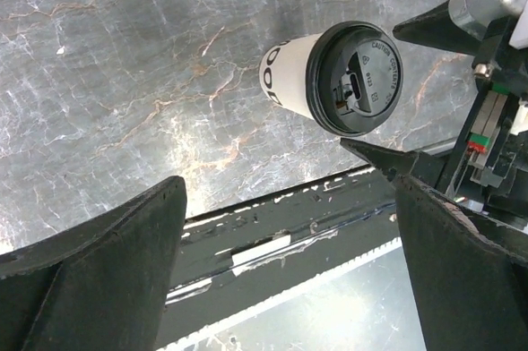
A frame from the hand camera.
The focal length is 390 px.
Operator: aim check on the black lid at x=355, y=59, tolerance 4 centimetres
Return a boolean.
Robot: False
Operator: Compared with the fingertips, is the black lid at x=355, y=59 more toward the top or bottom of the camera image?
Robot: Top.
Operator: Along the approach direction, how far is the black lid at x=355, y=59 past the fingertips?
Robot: 14.6 centimetres.
